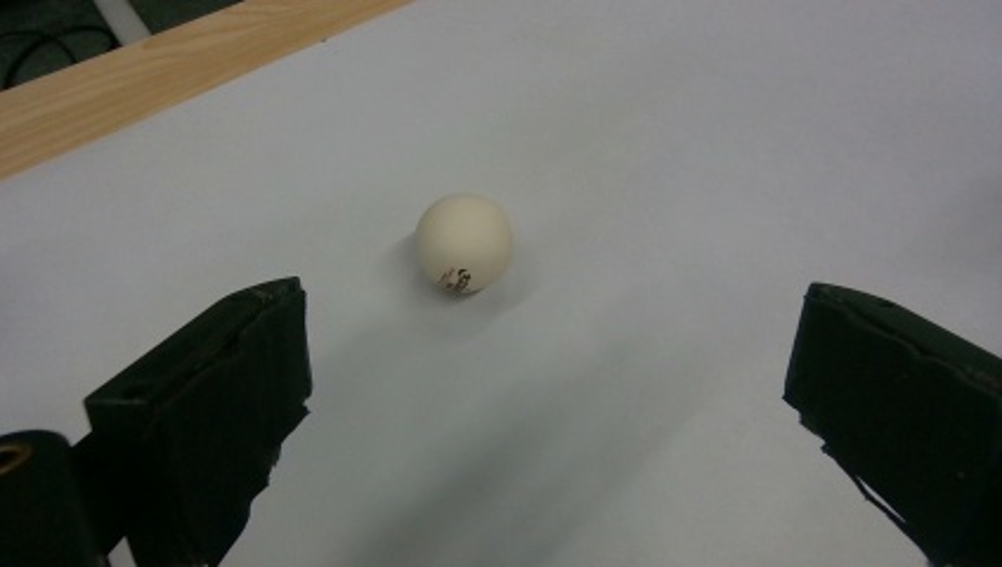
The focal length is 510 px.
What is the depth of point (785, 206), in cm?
25.6
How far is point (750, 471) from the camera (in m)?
0.19
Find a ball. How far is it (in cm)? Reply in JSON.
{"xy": [464, 244], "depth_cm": 19.6}
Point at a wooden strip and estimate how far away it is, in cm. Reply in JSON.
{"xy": [142, 72], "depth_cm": 31.2}
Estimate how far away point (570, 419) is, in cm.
19.8
